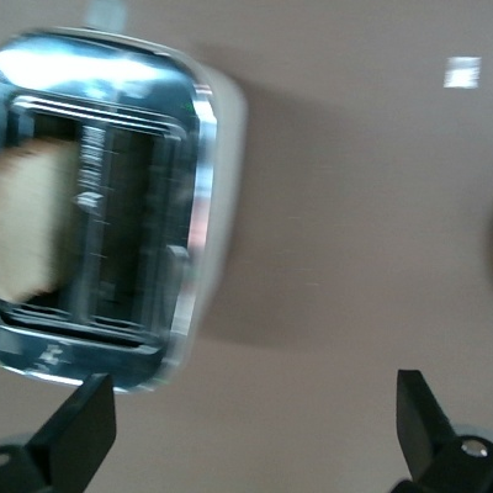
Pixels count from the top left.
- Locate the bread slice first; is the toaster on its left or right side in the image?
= right
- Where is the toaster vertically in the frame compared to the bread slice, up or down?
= up
